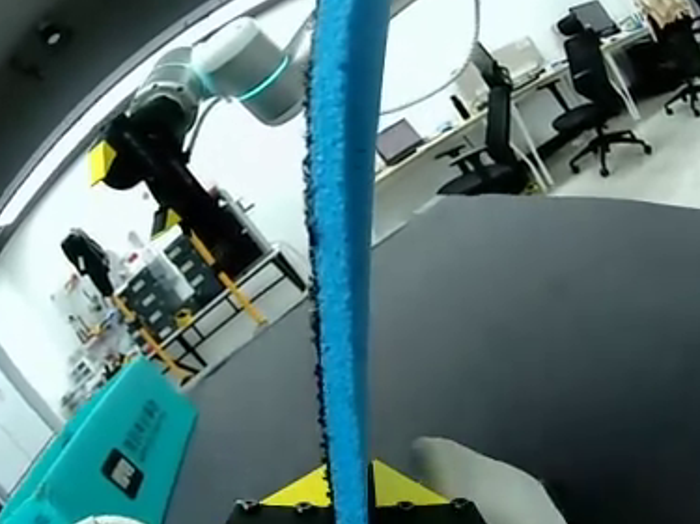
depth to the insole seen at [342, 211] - 5.3 centimeters.
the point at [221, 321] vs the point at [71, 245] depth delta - 91.7 centimeters.
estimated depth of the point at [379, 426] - 32.5 centimeters.
